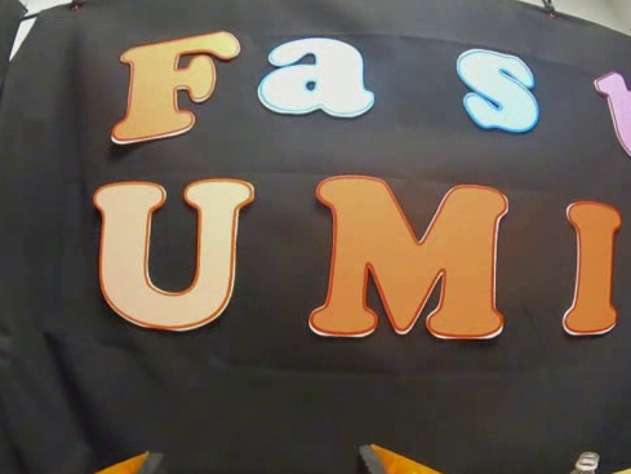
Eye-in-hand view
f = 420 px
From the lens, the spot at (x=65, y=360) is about 675 millimeters away.
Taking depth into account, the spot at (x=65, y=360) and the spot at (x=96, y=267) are 230 millimeters apart.
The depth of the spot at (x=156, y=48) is 803 millimeters.
